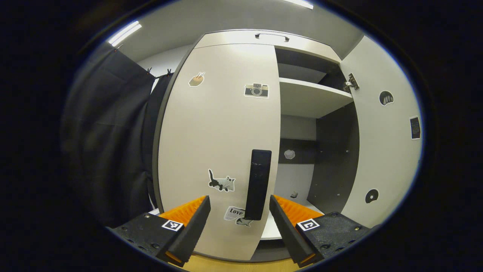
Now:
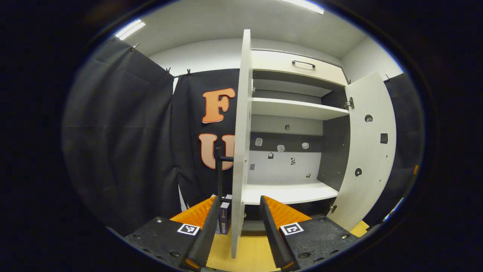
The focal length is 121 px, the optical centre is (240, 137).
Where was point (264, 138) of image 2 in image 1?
hidden
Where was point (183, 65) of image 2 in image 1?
[166, 66]
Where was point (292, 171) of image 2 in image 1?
hidden
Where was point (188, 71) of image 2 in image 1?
[169, 72]
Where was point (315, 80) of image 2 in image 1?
[292, 53]
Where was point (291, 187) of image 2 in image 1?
hidden
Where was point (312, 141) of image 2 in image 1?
[300, 149]
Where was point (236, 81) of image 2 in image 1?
hidden
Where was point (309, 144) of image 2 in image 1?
[296, 153]
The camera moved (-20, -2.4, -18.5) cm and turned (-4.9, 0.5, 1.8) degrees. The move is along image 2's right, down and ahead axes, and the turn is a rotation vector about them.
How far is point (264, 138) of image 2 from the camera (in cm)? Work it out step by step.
Same point in image 1: hidden, so can't triangulate
Depth ≈ 71.6 cm
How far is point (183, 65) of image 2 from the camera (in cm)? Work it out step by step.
Same point in image 1: (166, 66)
Lens distortion: too large to triangulate
Depth ≈ 109.6 cm
